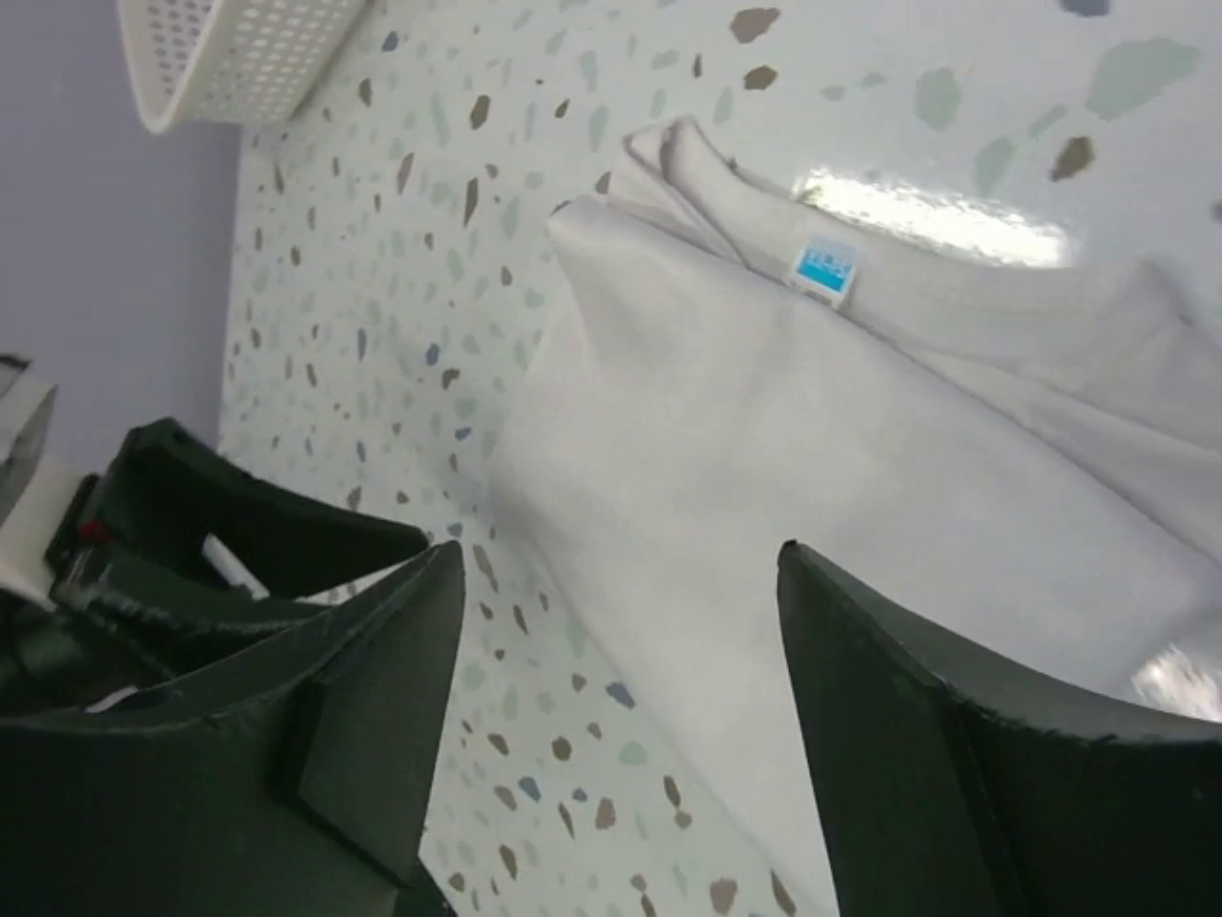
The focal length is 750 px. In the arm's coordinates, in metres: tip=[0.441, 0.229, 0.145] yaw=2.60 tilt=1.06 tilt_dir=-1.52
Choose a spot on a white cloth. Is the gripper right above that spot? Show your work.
White cloth: at (707, 419)
Spot straight below the gripper: (913, 506)
Error right in the image ≈ -0.085 m
Error up in the image ≈ 0.028 m
Image right, in the arm's axes = (cos(yaw), sin(yaw)) = (cos(2.60), sin(2.60)) = (-0.857, 0.516)
Image up, in the arm's axes = (-sin(yaw), cos(yaw)) = (-0.516, -0.857)
Move = error right × image right + error up × image up = -0.085 × (-0.857, 0.516) + 0.028 × (-0.516, -0.857) = (0.058, -0.068) m
Target = tip + move = (0.441, 0.229) + (0.058, -0.068) = (0.499, 0.161) m
Length of the move = √(0.058² + (-0.068)²) = 0.089 m
Lined up (within 0.02 m)? 0.089 ≥ 0.02, so no
